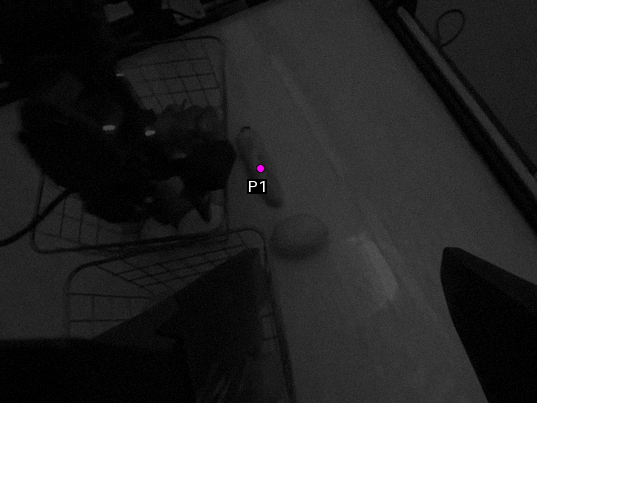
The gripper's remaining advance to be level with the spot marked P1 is 41.3 cm.
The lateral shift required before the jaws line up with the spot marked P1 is 9.4 cm to the left.
